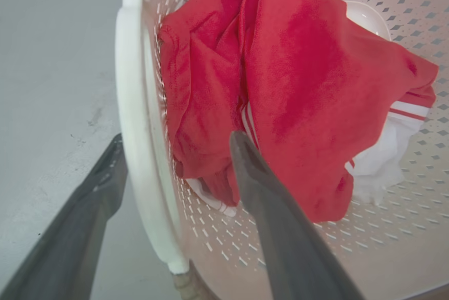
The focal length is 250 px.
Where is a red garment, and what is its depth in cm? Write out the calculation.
Location: (267, 52)
Edges: (210, 190), (340, 0)
Size in pixels = sqrt((340 - 210)^2 + (190 - 0)^2) = 230 px
True size: about 18.5 cm
Distance from the camera = focal length * true size / size in pixels = 250 * 18.5 / 230 = 20.1 cm
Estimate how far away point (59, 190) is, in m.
0.240
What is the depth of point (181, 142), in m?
0.198
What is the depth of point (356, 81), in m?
0.176
